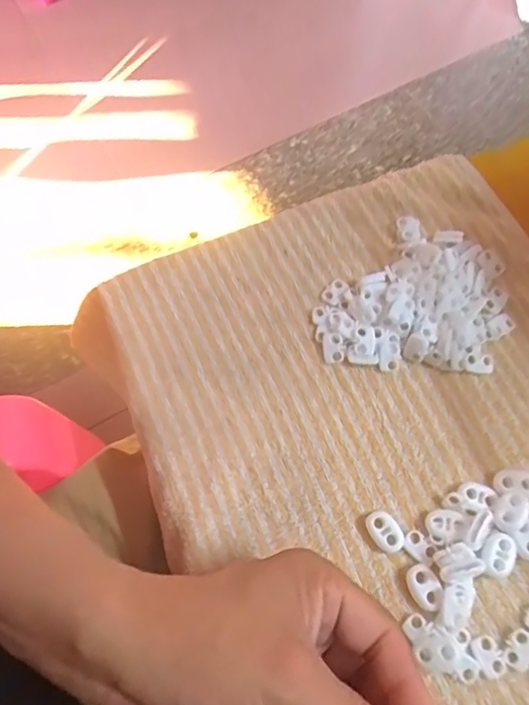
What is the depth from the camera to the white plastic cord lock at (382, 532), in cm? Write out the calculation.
Edge pixels: (373, 511), (396, 552)
Actual size across the line of sight ≈ 2.5 cm
Size in pixels = sqrt((396 - 373)^2 + (552 - 511)^2) = 47 px
Focal length ≈ 520 px
Depth = focal length * actual size / size in pixels = 520 * 2.5 / 47 = 27.7 cm
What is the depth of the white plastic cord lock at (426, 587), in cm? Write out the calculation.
Edge pixels: (411, 567), (438, 609)
Actual size across the line of sight ≈ 2.6 cm
Size in pixels = sqrt((438 - 411)^2 + (609 - 567)^2) = 50 px
Depth = focal length * actual size / size in pixels = 520 * 2.6 / 50 = 27.0 cm
